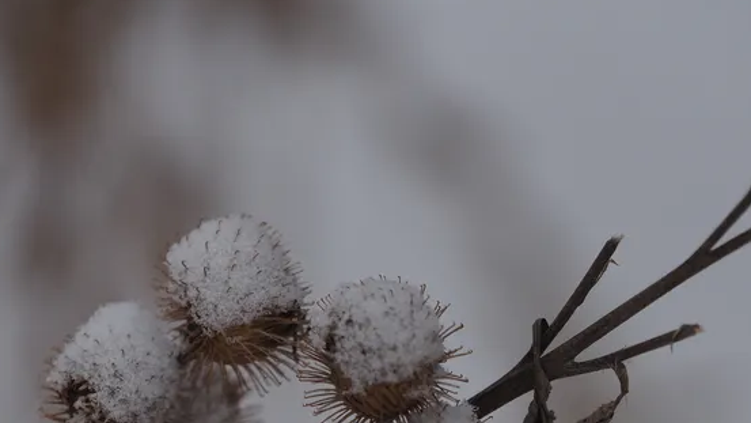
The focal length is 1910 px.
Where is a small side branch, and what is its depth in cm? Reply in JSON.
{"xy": [581, 291], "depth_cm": 27.0}
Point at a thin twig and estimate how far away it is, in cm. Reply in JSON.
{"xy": [633, 351], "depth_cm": 27.1}
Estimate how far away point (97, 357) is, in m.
0.29
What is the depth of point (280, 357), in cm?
29.2
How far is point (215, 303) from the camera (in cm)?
28.5
